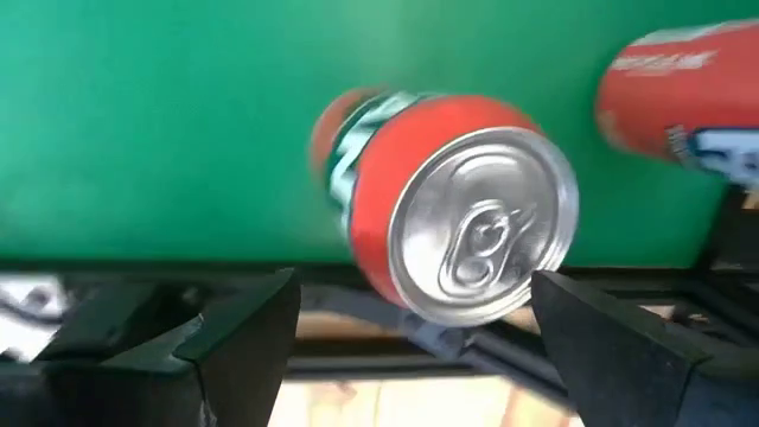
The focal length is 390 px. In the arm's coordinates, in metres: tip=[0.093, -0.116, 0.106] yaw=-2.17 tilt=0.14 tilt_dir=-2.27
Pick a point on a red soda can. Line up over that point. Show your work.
Red soda can: at (446, 177)
Going straight down, the gripper lands at: (418, 284)
Error right in the picture ≈ 0.006 m
Error up in the picture ≈ 0.032 m
Picture right, in the arm's axes = (cos(yaw), sin(yaw)) = (cos(-2.17), sin(-2.17)) = (-0.564, -0.826)
Picture up, in the arm's axes = (-sin(yaw), cos(yaw)) = (0.826, -0.564)
Move = error right · picture right + error up · picture up = 0.006 · (-0.564, -0.826) + 0.032 · (0.826, -0.564) = (0.023, -0.023) m
Target = tip + move = (0.093, -0.116) + (0.023, -0.023) = (0.116, -0.139) m
Length of the move = √(0.023² + (-0.023)²) = 0.033 m
Lined up before moving (within 0.02 m)? 0.033 ≥ 0.02, so no
